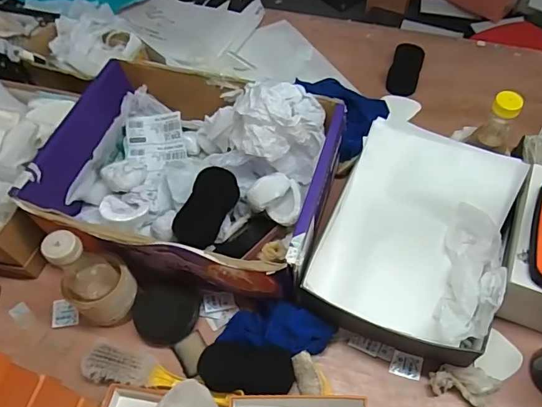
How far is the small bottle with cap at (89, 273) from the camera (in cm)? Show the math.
Endpoints: (50, 232), (128, 318)
Actual size ≈ 15.7 cm
Size in pixels = √((128 − 50)² + (318 − 232)²) = 116 px
Focal length ≈ 440 px
Depth = focal length × actual size ÷ size in pixels = 440 × 15.7 ÷ 116 = 59.6 cm
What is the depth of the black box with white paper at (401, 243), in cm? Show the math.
Endpoints: (451, 140), (383, 343)
Actual size ≈ 32.9 cm
Size in pixels = √((451 − 383)² + (343 − 140)²) = 214 px
Depth = focal length × actual size ÷ size in pixels = 440 × 32.9 ÷ 214 = 67.6 cm
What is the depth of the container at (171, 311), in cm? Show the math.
Endpoints: (131, 314), (199, 314)
Actual size ≈ 10.2 cm
Size in pixels = 199 − 131 = 68 px
Depth = focal length × actual size ÷ size in pixels = 440 × 10.2 ÷ 68 = 66.0 cm
